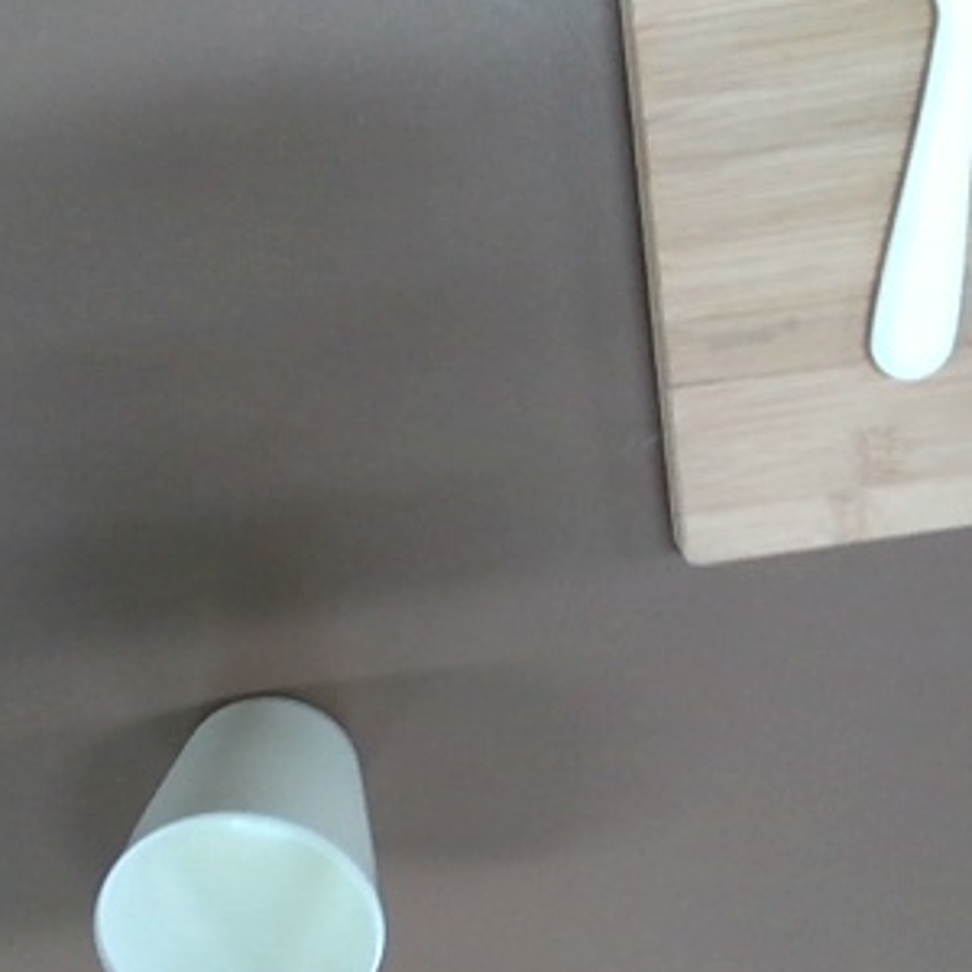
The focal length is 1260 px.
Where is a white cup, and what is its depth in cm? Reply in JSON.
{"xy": [238, 908], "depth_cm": 38.0}
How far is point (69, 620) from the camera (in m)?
0.389
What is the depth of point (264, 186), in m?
0.338
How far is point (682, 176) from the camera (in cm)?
32.7
